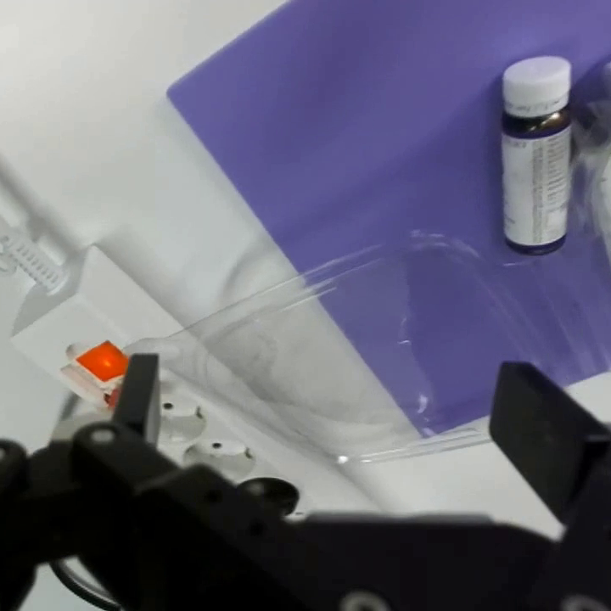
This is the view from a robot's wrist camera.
The longest measurement of the bottle seen at (535, 162) is around 8.6 cm.
From the lens, the bottle seen at (535, 162) is about 25.0 cm away.
